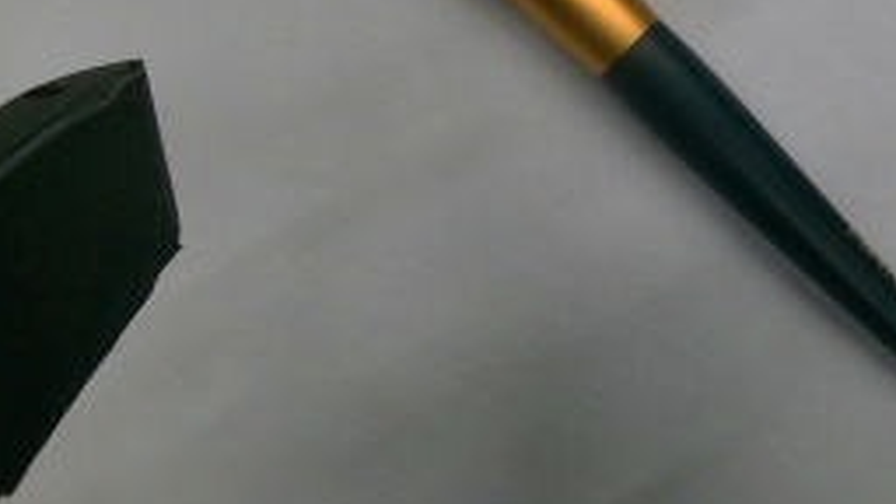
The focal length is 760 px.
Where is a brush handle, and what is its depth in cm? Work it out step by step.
Location: (670, 89)
Edge pixels: (775, 244), (822, 197)
Size in pixels = √((822 − 775)² + (244 − 197)²) = 66 px
Physical size ≈ 1.3 cm
Depth = focal length × physical size / size in pixels = 760 × 1.3 / 66 = 15.0 cm
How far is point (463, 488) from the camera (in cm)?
15.2
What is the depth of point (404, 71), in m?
0.157
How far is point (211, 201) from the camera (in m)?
0.154
